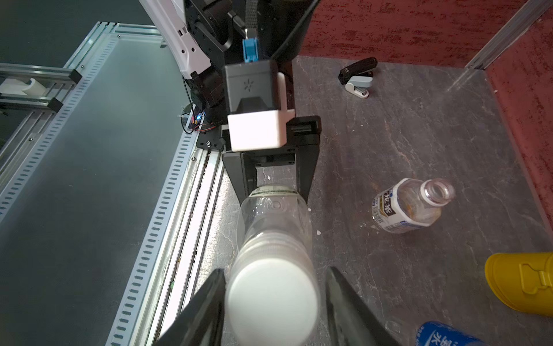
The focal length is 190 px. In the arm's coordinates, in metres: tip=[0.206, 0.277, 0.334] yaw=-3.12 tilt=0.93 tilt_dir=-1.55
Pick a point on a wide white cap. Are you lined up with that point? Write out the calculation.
Wide white cap: at (272, 300)
Spot straight below the gripper: (274, 280)
Gap right in the picture ≈ -0.001 m
Gap up in the picture ≈ -0.006 m
Picture right, in the arm's axes = (cos(yaw), sin(yaw)) = (cos(-3.12), sin(-3.12)) = (-1.000, -0.022)
Picture up, in the arm's axes = (-sin(yaw), cos(yaw)) = (0.022, -1.000)
Move = gap right * picture right + gap up * picture up = -0.001 * (-1.000, -0.022) + (-0.006) * (0.022, -1.000) = (0.001, 0.006) m
Target = tip + move = (0.206, 0.277) + (0.001, 0.006) = (0.207, 0.283) m
Distance to move = sqrt(0.001^2 + 0.006^2) = 0.006 m
Lined up (within 0.02 m)? 0.006 < 0.02, so yes
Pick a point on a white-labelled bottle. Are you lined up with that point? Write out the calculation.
White-labelled bottle: at (406, 209)
Spot straight below the gripper: (274, 280)
Gap right in the picture ≈ 0.176 m
Gap up in the picture ≈ 0.075 m
Picture right, in the arm's axes = (cos(yaw), sin(yaw)) = (cos(-3.12), sin(-3.12)) = (-1.000, -0.022)
Picture up, in the arm's axes = (-sin(yaw), cos(yaw)) = (0.022, -1.000)
Move = gap right * picture right + gap up * picture up = 0.176 * (-1.000, -0.022) + 0.075 * (0.022, -1.000) = (-0.174, -0.079) m
Target = tip + move = (0.206, 0.277) + (-0.174, -0.079) = (0.032, 0.198) m
Distance to move = sqrt((-0.174)^2 + (-0.079)^2) = 0.191 m
Lined up (within 0.02 m)? 0.191 >= 0.02, so no
